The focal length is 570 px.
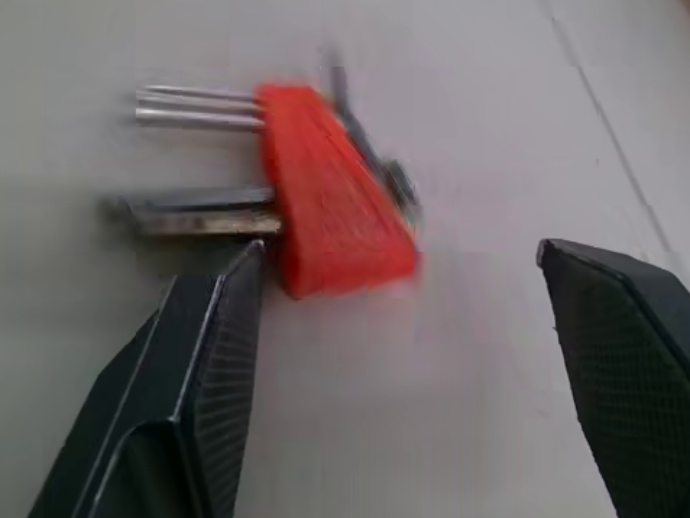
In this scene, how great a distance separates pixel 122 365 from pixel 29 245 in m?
0.042

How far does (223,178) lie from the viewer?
116 millimetres

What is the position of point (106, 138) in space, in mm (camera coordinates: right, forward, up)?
(-46, 106, 23)

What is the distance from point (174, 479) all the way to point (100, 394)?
0.040 feet

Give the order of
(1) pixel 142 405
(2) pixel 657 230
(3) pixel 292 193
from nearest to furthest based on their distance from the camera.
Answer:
(1) pixel 142 405
(3) pixel 292 193
(2) pixel 657 230

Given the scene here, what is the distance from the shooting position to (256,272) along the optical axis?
9.1 cm

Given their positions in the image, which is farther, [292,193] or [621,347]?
[292,193]

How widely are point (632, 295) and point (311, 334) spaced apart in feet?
0.189

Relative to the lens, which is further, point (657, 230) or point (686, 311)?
point (657, 230)

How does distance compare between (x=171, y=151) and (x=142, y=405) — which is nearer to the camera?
(x=142, y=405)

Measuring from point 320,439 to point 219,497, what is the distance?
0.036 m

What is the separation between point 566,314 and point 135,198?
0.077m

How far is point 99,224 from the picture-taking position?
99 millimetres

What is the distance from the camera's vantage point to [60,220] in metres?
0.096

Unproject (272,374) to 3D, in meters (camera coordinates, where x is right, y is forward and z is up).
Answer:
(-0.013, 0.103, -0.020)

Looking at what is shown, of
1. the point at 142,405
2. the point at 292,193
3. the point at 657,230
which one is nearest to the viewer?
the point at 142,405

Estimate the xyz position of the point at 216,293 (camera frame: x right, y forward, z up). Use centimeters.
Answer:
(-1.7, 7.3, -0.4)

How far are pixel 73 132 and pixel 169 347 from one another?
5.9 centimetres

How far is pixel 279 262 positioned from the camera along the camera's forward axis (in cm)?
10.9

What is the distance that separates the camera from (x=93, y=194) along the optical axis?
10.1 centimetres

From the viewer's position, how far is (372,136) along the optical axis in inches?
5.62

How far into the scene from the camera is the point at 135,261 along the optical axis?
10.0 cm

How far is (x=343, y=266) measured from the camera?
0.108 meters
